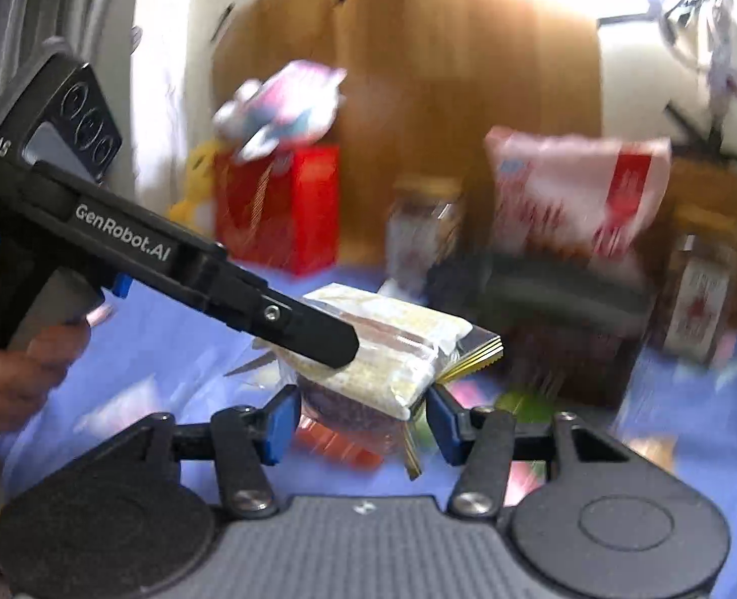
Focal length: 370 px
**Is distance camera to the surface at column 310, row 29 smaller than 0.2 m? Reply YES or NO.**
NO

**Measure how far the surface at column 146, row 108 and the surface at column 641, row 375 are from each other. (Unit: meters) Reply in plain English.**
~1.042 m

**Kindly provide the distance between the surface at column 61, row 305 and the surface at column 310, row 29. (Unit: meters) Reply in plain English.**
0.640 m or so.

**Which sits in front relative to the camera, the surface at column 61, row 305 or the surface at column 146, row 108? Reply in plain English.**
Pretty sure it's the surface at column 61, row 305.

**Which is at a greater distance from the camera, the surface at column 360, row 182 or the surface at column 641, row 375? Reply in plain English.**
The surface at column 360, row 182, it's more distant.

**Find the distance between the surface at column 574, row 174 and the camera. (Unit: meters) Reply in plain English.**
Close to 0.367 m.

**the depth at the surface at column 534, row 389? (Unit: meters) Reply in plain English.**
0.296 m or so.

